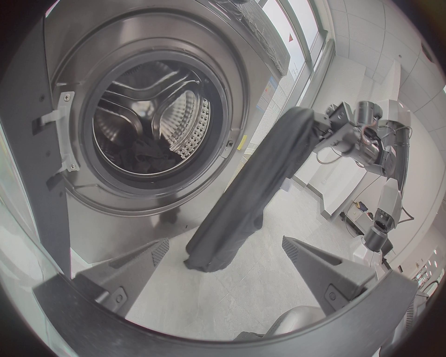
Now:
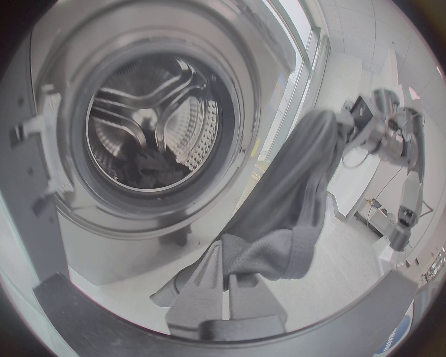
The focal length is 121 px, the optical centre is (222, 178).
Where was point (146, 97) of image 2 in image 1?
[145, 88]
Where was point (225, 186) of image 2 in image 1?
[211, 175]
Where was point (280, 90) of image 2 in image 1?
[270, 92]
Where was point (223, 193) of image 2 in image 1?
[209, 181]
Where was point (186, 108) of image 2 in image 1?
[183, 100]
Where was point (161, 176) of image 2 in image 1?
[155, 162]
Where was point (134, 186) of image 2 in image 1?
[130, 171]
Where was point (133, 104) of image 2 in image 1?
[133, 95]
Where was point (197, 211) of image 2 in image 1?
[186, 195]
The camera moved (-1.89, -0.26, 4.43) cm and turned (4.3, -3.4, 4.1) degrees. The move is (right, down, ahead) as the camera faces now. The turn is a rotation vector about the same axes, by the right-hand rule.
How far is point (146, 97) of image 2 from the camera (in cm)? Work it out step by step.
Match in image 1: (145, 88)
Lens distortion: too large to triangulate
Depth by eye ≈ 31.0 cm
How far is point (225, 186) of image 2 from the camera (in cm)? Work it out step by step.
Match in image 1: (211, 175)
Lens distortion: small
Without the rotation = (211, 175) rotated by (-4.3, 3.4, -4.1) degrees = (218, 185)
Shift in x = 218 - 225 = -7 px, too small to triangulate
Depth by eye ≈ 37.0 cm
